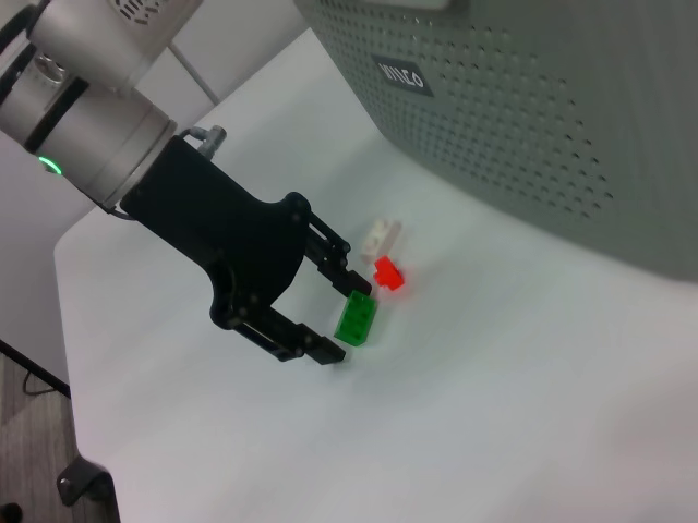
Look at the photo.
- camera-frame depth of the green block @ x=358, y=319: 39.7cm
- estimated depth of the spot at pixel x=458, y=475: 30.6cm
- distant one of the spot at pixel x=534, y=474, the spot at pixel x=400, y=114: the spot at pixel x=400, y=114
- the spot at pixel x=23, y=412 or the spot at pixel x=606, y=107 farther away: the spot at pixel x=23, y=412
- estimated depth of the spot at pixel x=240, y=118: 72.8cm
